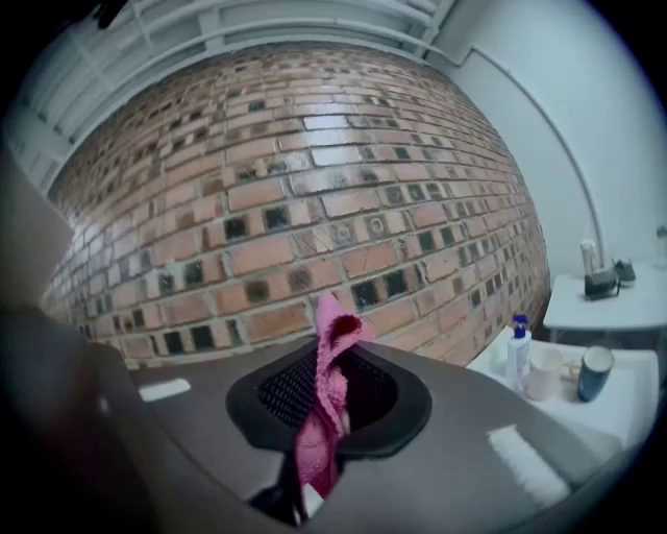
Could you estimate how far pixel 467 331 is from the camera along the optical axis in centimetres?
31.5

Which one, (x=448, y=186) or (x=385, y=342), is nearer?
(x=385, y=342)

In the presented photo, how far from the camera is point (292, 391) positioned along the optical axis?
0.062 metres

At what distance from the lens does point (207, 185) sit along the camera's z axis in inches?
9.90

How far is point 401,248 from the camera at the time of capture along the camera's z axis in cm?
30.3

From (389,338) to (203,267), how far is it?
36.9 cm

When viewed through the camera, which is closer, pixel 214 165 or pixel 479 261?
pixel 214 165

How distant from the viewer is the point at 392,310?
0.935 ft

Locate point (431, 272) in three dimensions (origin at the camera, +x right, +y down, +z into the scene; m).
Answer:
(0.213, 0.021, 0.310)

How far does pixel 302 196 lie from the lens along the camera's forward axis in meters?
0.281

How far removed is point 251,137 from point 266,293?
0.349m

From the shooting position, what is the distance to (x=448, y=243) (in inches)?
12.92

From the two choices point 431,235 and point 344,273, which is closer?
point 344,273

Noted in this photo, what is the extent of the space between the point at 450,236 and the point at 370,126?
0.352m

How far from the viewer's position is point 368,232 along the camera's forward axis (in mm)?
294

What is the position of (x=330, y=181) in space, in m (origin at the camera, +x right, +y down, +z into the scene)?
(-0.006, -0.162, 0.294)

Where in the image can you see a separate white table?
[598,304]

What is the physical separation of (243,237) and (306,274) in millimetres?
132
